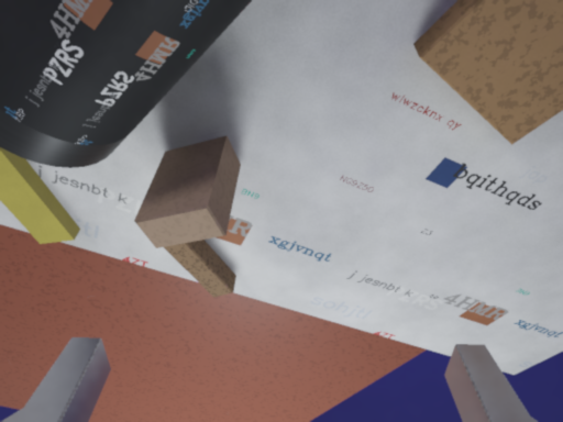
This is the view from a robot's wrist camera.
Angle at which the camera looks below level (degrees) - 46°
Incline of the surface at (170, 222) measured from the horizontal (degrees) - 0°
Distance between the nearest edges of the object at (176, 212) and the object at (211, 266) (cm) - 3.1 cm
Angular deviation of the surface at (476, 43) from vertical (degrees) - 90°
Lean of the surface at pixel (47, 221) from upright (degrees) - 90°
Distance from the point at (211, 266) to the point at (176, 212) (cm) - 9.2 cm
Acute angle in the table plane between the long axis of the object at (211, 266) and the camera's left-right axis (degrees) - 64°
